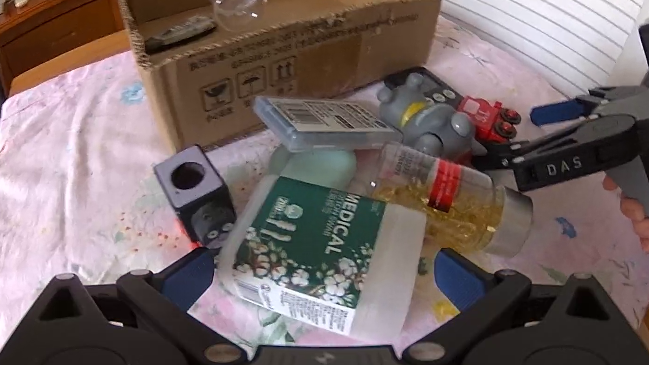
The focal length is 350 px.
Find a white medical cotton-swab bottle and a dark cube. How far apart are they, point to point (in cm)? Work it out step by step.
White medical cotton-swab bottle: pixel (324, 243), depth: about 14.6 cm
Dark cube: pixel (193, 192), depth: about 15.1 cm
Offset in the image plane: about 6.4 cm
Depth offset = 15.1 - 14.6 = 0.5 cm
Distance = sqrt(offset in the image plane^2 + depth offset^2) = sqrt(6.4^2 + 0.5^2) = 6.4 cm
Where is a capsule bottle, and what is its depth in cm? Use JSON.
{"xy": [449, 200], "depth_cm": 16.8}
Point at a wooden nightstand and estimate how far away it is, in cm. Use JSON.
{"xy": [50, 14], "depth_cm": 68.9}
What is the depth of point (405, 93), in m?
0.230
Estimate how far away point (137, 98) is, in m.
0.271
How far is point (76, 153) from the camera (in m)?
0.223
